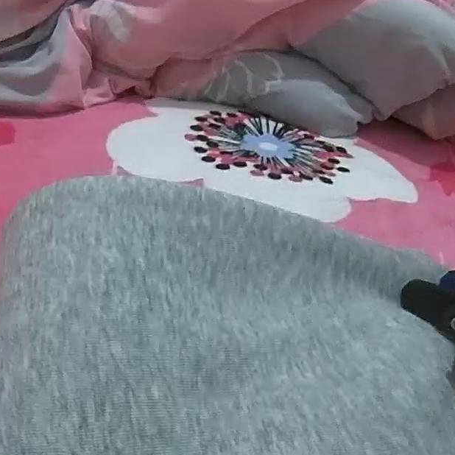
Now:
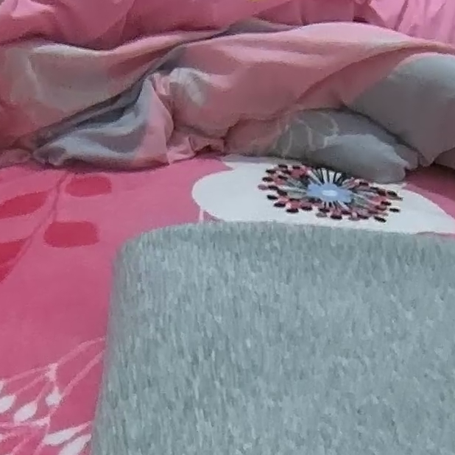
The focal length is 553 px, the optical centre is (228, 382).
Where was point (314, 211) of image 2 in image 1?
[248, 168]
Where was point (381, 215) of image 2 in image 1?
[328, 175]
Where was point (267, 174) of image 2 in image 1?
[196, 122]
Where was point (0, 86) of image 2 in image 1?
out of view
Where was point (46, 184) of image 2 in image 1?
out of view
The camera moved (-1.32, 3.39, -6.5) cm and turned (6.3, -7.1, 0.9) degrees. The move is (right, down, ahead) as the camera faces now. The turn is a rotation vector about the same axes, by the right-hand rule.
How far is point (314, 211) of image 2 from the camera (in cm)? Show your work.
In image 1: (248, 168)
Lens distortion: too large to triangulate
Depth ≈ 46.7 cm
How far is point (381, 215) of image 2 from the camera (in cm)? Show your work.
In image 1: (328, 175)
Lens distortion: too large to triangulate
Depth ≈ 47.2 cm
